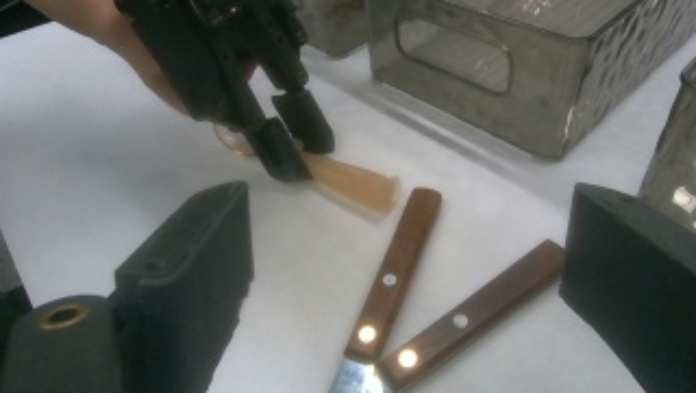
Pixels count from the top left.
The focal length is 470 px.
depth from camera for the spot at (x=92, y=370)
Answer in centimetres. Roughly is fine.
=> 6 cm
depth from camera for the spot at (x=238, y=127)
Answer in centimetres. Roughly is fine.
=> 23 cm
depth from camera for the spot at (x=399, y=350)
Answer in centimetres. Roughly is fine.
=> 19 cm
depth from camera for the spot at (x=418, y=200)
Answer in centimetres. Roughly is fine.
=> 24 cm
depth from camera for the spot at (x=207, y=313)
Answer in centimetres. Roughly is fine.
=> 8 cm
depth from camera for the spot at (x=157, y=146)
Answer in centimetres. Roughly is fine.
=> 31 cm
